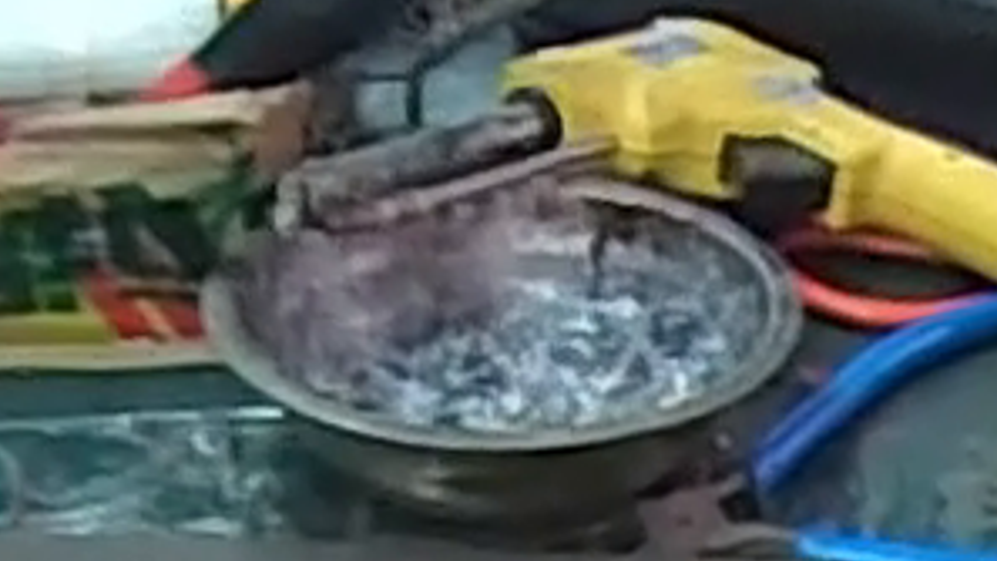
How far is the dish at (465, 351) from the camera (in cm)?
51.2
